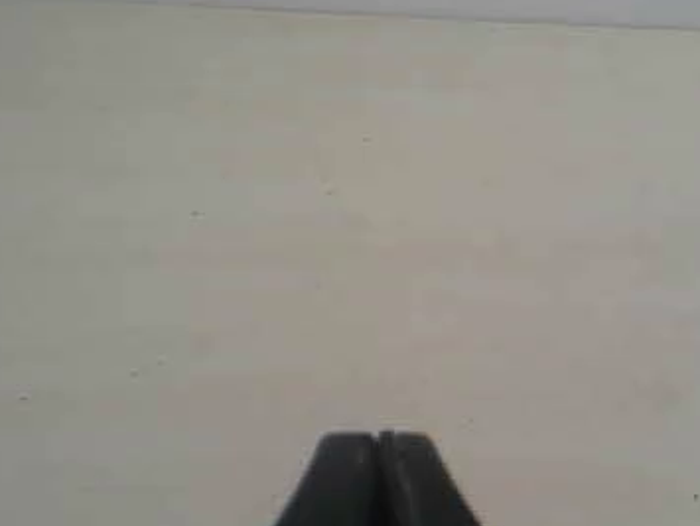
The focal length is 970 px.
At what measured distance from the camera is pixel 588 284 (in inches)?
17.40

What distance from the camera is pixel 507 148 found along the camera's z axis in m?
0.539

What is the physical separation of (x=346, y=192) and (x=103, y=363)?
0.164 meters

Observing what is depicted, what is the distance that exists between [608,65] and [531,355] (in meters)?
0.311

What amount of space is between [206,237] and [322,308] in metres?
0.072

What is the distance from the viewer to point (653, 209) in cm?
50.0

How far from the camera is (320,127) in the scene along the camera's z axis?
54.3 cm

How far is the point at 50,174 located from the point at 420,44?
27.5 centimetres

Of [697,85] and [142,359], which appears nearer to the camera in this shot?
[142,359]

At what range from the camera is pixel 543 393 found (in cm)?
38.2

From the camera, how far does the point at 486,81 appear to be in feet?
1.990

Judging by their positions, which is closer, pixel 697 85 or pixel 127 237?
pixel 127 237

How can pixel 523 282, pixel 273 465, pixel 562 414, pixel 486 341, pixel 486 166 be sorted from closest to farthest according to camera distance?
1. pixel 273 465
2. pixel 562 414
3. pixel 486 341
4. pixel 523 282
5. pixel 486 166

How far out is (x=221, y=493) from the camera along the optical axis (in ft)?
1.083

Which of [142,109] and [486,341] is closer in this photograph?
[486,341]

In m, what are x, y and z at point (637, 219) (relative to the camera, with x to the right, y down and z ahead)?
(0.146, -0.022, 0.490)

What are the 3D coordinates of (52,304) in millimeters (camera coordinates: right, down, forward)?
(-122, 17, 403)

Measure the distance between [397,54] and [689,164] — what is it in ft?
0.654

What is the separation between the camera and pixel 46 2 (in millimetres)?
647

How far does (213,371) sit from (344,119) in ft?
0.720

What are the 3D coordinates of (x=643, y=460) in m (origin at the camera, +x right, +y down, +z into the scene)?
(0.108, 0.073, 0.358)

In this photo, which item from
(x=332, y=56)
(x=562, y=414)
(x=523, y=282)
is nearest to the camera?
(x=562, y=414)

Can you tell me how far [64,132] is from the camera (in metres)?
0.516
